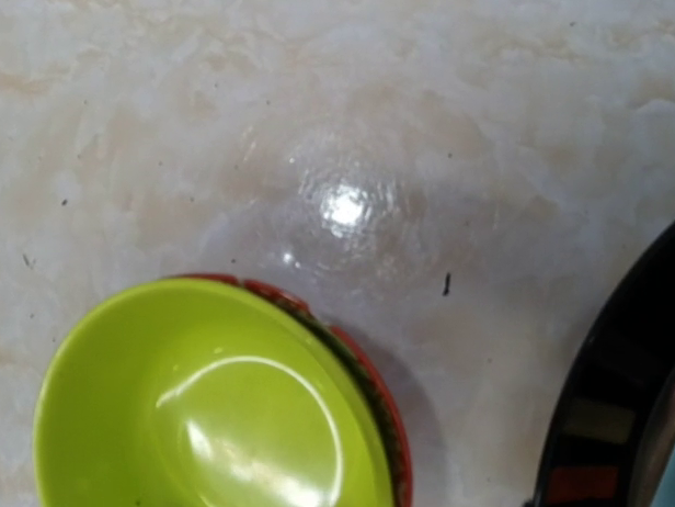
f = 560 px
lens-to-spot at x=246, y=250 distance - 0.214 metres
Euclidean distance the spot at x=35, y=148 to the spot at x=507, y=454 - 0.239 metres
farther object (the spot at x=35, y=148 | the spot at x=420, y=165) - The spot at x=35, y=148
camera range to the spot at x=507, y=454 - 0.190 metres
